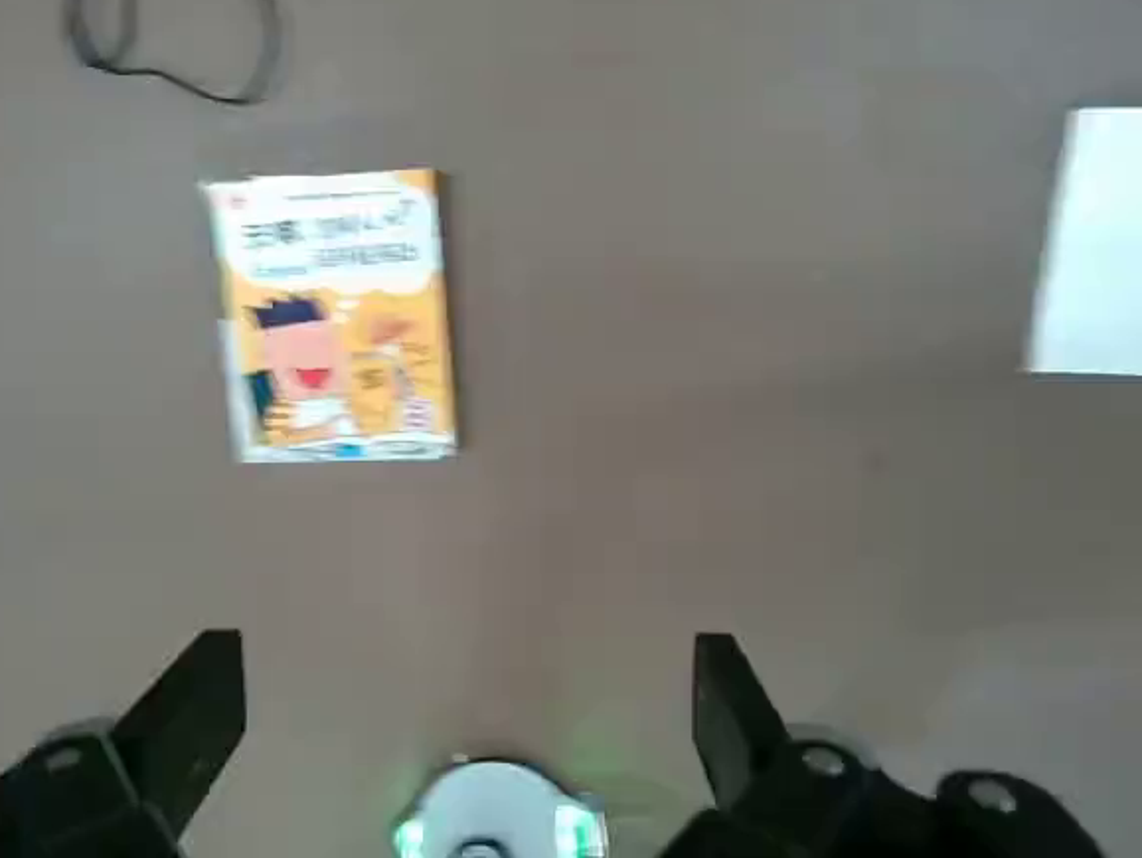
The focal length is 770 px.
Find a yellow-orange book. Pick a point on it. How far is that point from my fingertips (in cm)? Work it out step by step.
Where the fingertips would meet: pixel (472, 643), depth ≈ 15.6 cm
Yellow-orange book: pixel (334, 317), depth ≈ 62.7 cm
Ahead = object depth − fingertip depth = 62.7 − 15.6 = 47.1 cm
Right of the fingertips ≈ -13.7 cm
Down from the fingertips ≈ -11.4 cm
Straight-line distance = √(ahead² + right² + down²) = √(47.1² + (-13.7)² + (-11.4)²) = 50.4 cm
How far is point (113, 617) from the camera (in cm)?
72.6
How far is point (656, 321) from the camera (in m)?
0.648
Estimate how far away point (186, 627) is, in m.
0.726
